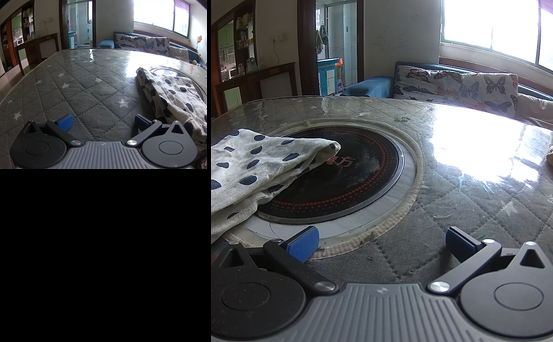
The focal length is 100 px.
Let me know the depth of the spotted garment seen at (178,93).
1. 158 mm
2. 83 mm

1

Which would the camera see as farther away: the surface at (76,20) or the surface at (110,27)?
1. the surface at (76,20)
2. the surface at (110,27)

1

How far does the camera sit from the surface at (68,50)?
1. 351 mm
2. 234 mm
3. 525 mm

3

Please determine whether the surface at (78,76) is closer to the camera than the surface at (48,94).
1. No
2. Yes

1

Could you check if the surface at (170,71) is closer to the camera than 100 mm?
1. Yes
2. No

2

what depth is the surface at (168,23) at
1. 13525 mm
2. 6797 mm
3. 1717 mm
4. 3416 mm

3

